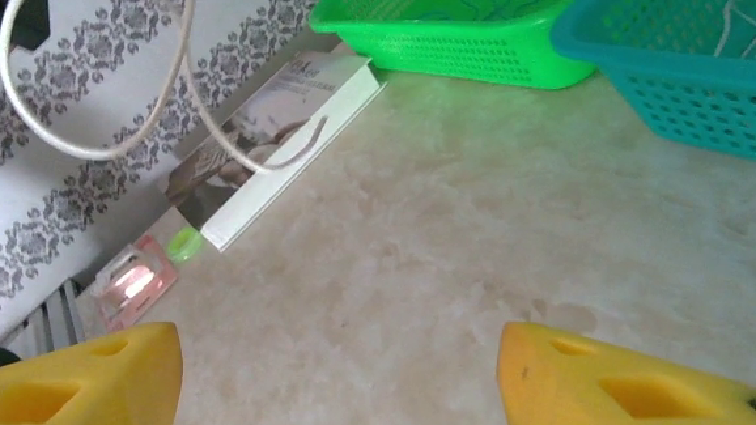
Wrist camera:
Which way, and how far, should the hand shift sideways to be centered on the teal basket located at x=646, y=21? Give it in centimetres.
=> right: 20.9 centimetres
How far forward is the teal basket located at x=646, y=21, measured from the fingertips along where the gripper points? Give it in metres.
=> 0.279 metres
